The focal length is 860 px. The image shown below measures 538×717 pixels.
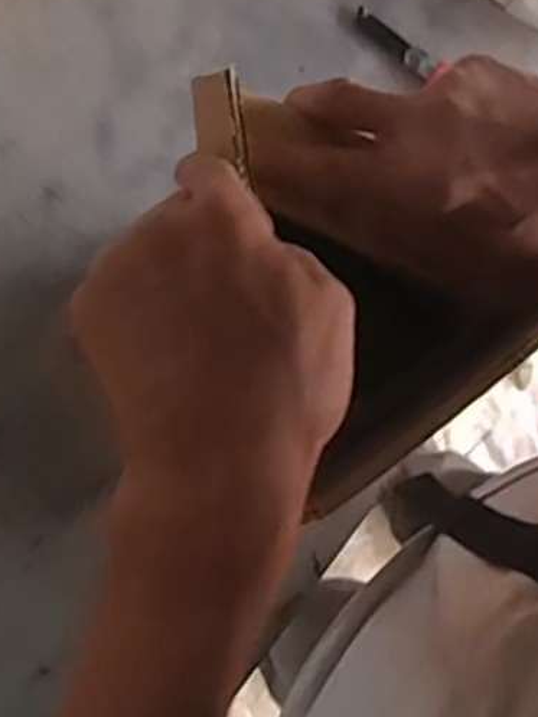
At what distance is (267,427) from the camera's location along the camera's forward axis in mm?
282

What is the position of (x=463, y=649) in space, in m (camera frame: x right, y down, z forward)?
(0.096, 0.143, 0.479)

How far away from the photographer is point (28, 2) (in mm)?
710

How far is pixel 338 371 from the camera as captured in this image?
0.297 metres

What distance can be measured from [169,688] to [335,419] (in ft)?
0.311

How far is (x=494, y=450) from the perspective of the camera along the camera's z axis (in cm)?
145.7

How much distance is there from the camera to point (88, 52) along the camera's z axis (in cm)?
71.3

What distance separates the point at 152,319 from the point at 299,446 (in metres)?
0.062

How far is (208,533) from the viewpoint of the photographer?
269 millimetres

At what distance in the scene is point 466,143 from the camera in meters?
0.338

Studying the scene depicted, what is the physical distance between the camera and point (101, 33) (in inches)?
28.10

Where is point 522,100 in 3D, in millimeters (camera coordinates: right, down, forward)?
(101, -105, 345)

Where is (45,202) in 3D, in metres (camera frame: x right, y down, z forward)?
(-0.189, -0.132, 0.703)

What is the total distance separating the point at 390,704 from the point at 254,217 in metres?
0.308

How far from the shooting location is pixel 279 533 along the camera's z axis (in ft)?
0.914
